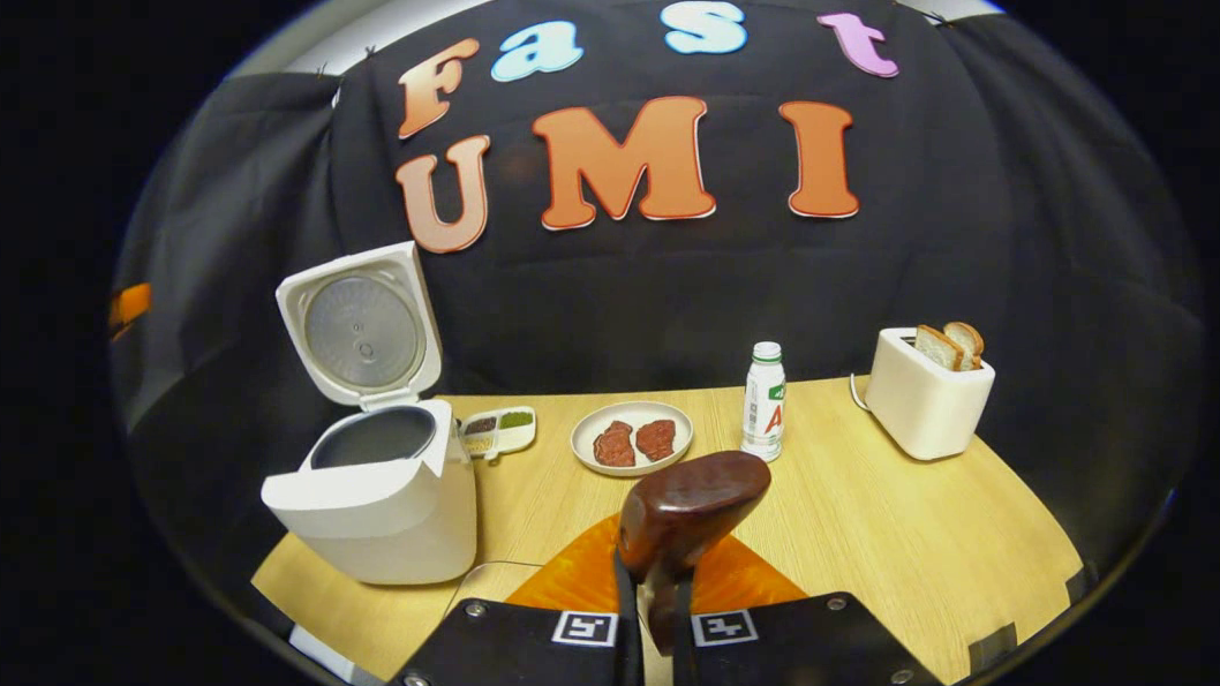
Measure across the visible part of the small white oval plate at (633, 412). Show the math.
Real size ≈ 20.3 cm
Opposite edges: (571, 439), (691, 439)
Size in pixels = 691 - 571 = 120 px
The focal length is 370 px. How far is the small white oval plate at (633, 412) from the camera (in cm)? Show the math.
Depth = focal length × real size / size in pixels = 370 × 20.3 / 120 = 62.6 cm
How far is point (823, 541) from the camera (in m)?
0.339
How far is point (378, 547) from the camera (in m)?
0.233
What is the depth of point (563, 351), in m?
0.867
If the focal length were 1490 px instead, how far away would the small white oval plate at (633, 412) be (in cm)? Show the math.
Depth = focal length × real size / size in pixels = 1490 × 20.3 / 120 = 252.1 cm
